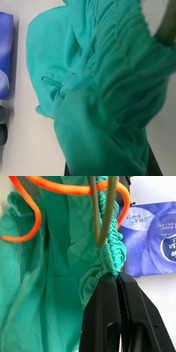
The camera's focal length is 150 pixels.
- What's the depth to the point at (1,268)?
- 18.7 centimetres
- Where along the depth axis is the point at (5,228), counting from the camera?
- 19.6 centimetres
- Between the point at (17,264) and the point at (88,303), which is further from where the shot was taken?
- the point at (17,264)
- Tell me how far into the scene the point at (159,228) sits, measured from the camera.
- 48.1 centimetres
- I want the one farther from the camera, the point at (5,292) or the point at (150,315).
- the point at (5,292)
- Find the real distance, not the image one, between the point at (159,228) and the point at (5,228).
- 44.8 centimetres
